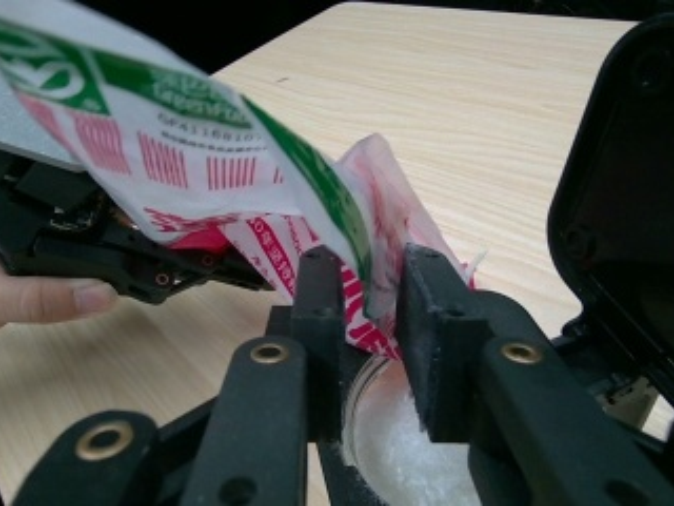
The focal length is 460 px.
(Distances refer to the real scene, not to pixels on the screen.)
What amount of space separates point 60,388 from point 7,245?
0.134 meters

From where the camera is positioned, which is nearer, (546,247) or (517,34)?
(546,247)

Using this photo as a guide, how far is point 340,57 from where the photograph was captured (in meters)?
0.508

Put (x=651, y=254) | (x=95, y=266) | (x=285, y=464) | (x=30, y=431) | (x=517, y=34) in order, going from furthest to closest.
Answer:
1. (x=517, y=34)
2. (x=30, y=431)
3. (x=95, y=266)
4. (x=651, y=254)
5. (x=285, y=464)

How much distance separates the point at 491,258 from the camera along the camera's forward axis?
26.7cm

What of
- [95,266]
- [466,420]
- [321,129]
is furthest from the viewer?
[321,129]

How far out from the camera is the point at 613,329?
12.5cm

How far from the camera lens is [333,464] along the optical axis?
4.77 inches

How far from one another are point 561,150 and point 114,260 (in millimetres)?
293

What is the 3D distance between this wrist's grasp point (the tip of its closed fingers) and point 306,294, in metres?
0.031

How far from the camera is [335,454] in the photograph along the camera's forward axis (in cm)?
12.3

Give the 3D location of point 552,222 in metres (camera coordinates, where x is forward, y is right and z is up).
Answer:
(0.138, 0.065, 0.009)

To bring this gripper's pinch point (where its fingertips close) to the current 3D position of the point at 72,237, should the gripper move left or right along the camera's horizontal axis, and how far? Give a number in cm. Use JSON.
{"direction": "left", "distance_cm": 11.0}

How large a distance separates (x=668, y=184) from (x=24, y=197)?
0.203m

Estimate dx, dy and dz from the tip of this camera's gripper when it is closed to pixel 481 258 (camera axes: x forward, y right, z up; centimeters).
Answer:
(14.9, 7.5, 0.6)

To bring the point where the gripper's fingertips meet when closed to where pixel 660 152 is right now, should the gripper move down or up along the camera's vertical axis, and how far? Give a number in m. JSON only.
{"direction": "up", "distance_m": 0.031}

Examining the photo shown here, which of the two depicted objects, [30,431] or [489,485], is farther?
[30,431]

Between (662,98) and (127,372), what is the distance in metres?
0.270

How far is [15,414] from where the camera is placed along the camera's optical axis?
255 mm

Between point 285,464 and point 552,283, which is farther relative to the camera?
point 552,283

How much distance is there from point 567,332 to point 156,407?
0.669ft

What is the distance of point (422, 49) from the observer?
479mm

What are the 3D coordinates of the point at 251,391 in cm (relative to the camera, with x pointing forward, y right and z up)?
(6.4, -1.2, -1.9)

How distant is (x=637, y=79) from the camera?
10.2cm

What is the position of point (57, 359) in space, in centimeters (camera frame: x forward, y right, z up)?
(27.8, -17.3, -6.6)

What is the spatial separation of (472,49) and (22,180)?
1.404ft

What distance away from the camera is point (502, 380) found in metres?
0.067
